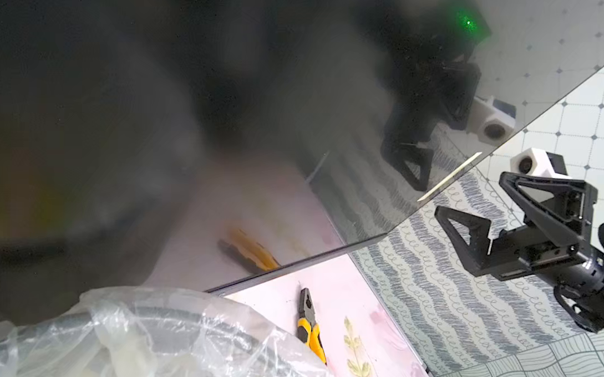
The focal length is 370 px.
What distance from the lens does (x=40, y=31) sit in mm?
64

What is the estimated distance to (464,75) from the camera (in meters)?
0.206

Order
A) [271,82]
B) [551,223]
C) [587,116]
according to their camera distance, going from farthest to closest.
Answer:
[587,116], [551,223], [271,82]

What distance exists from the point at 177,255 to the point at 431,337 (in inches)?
28.88

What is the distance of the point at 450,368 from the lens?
781mm

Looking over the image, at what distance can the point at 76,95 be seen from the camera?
7.9 centimetres

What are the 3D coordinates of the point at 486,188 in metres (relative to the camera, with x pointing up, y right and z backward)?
(-0.002, 0.306, -0.684)

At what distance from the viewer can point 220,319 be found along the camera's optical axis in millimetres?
169

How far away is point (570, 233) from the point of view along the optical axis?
0.374m

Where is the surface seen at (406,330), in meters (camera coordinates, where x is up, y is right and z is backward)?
(-0.286, 0.215, -0.821)

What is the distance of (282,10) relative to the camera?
97mm

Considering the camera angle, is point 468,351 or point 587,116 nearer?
point 587,116

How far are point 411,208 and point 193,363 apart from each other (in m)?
0.346

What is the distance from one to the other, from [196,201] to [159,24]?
8.1 centimetres

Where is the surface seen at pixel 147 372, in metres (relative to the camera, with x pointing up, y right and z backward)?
(-0.082, -0.074, -0.166)

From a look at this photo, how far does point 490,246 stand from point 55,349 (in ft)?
1.561

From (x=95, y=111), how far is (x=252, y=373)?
0.456 ft

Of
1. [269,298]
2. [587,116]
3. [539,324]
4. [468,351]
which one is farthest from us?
[468,351]

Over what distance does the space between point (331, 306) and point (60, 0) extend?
0.626 m

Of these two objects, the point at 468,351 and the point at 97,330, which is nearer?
the point at 97,330

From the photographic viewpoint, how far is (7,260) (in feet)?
0.359

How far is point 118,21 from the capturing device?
72 mm

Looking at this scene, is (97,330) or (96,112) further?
(97,330)
